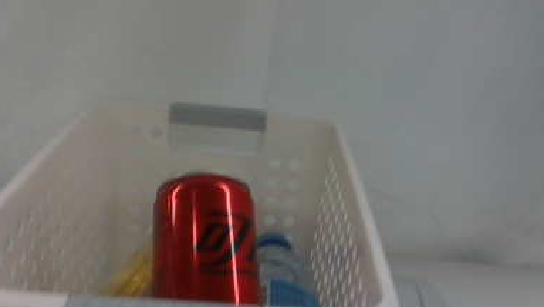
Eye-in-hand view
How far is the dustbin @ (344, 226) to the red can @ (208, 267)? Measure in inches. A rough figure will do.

4 in

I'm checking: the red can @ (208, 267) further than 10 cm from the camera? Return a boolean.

True

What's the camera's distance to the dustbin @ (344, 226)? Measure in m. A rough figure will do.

0.38 m

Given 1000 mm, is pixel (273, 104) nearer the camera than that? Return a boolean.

True

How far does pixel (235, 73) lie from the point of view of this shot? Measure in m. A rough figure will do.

0.52 m

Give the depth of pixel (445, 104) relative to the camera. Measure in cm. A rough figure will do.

53 cm

